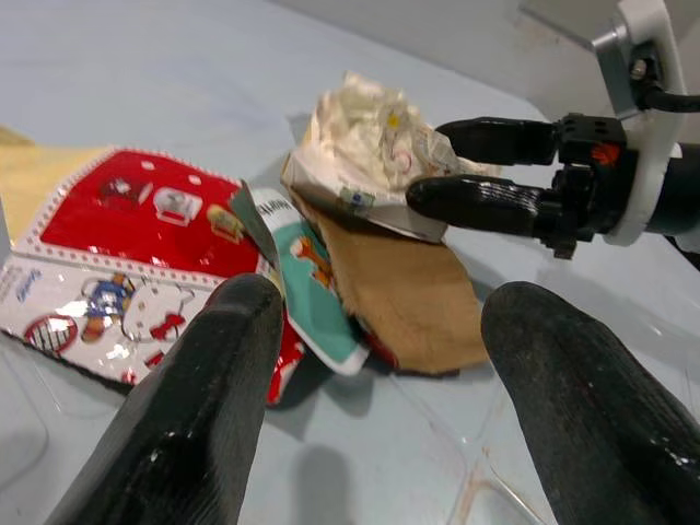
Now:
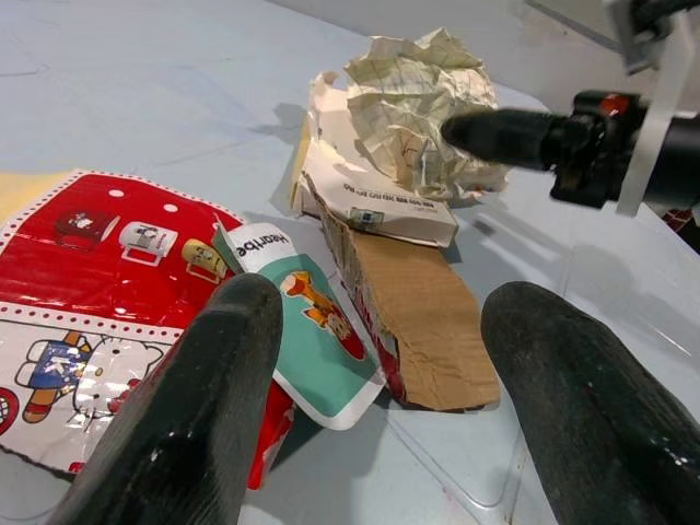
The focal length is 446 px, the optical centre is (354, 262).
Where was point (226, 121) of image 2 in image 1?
[238, 112]
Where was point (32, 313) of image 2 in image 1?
[84, 258]
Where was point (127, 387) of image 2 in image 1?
[165, 320]
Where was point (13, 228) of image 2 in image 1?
[65, 190]
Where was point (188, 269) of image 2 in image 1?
[213, 229]
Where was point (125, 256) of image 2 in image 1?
[159, 217]
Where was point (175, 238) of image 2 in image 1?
[200, 204]
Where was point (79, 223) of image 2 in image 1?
[119, 189]
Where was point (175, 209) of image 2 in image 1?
[199, 181]
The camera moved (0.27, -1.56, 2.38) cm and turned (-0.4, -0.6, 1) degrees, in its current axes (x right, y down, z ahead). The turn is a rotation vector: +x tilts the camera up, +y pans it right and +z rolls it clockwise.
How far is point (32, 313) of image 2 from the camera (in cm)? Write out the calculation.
In image 1: (84, 258)
Lens distortion: small
Without the rotation = (84, 258) rotated by (0.4, 0.6, -1) degrees = (90, 260)
Parallax in x = 90 - 32 = 58 px
Pixels from centre = 90 - 354 = -264 px
Depth = (focal length · move right - pixels from centre · move ahead) / parallax = (446 · 0.27 - (-264) · 2.38) / 58 = (120.42 - (-628.32)) / 58 = 748.74 / 58 = 12.9 cm
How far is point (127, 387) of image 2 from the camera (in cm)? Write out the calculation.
In image 1: (165, 320)
Lens distortion: small
Without the rotation = (165, 320) rotated by (0.4, 0.6, -1) degrees = (172, 320)
Parallax in y = 320 - 387 = -67 px
Pixels from centre = 320 - 262 = 58 px
Depth = (focal length · move down - pixels from centre · move ahead) / parallax = (446 · (-1.56) - 58 · 2.38) / (-67) = (-695.76 - 138.04) / (-67) = -833.8 / (-67) = 12.4 cm
